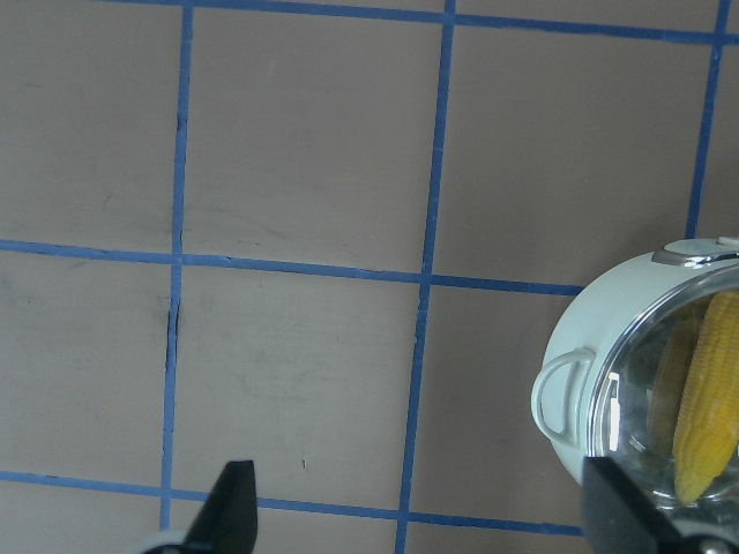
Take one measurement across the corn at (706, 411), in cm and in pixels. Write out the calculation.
True size ≈ 14.4 cm
Opposite edges: (706, 313), (706, 488)
Size in the image = 488 − 313 = 175 px
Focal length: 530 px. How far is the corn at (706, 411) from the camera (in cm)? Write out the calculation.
Depth = focal length × true size / size in the image = 530 × 14.4 / 175 = 43.6 cm
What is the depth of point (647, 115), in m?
0.487
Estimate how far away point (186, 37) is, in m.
0.495
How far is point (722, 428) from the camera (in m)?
0.418
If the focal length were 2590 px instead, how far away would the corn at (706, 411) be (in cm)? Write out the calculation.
Depth = focal length × true size / size in the image = 2590 × 14.4 / 175 = 213.1 cm
